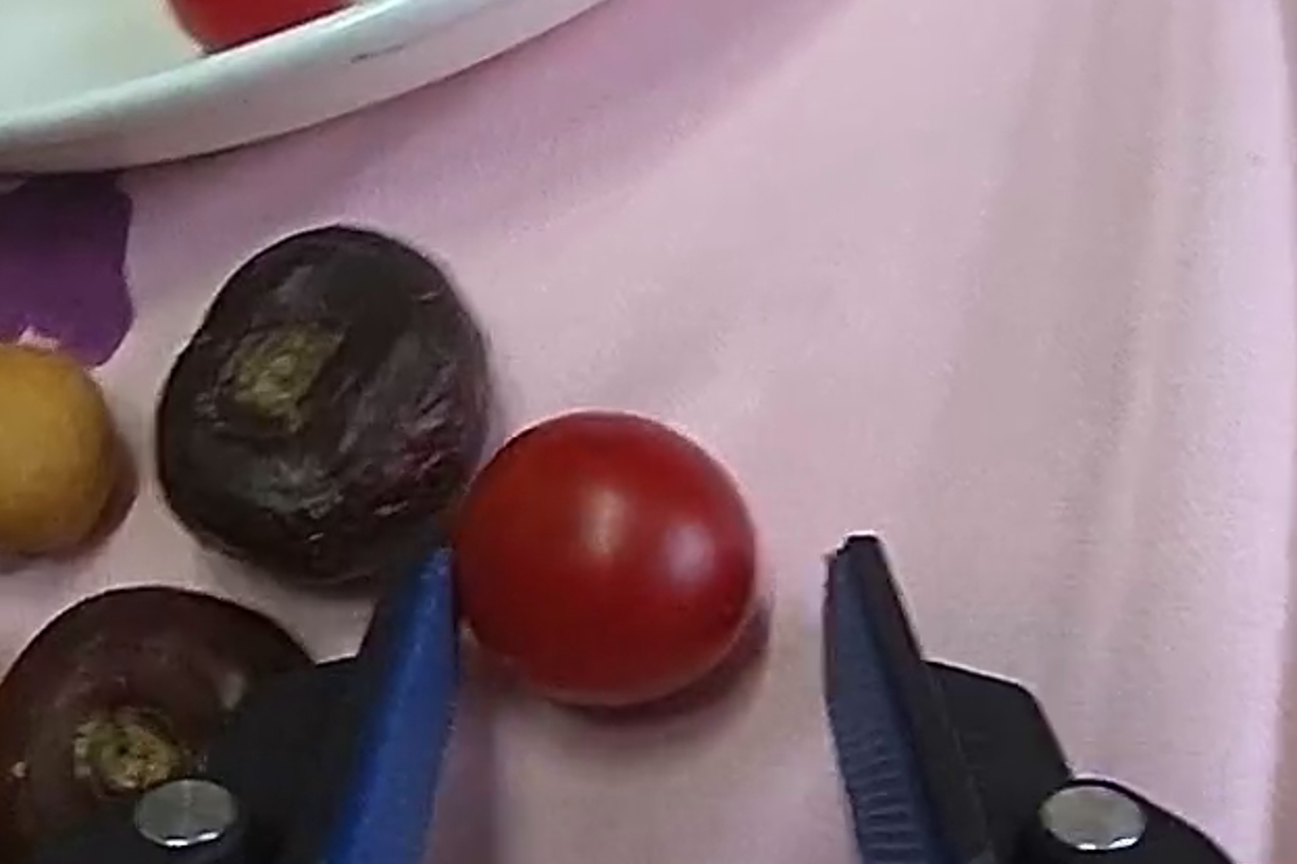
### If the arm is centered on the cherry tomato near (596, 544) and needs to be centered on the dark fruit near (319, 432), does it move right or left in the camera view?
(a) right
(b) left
(b) left

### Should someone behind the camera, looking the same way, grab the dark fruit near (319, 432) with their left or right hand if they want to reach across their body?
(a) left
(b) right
(b) right

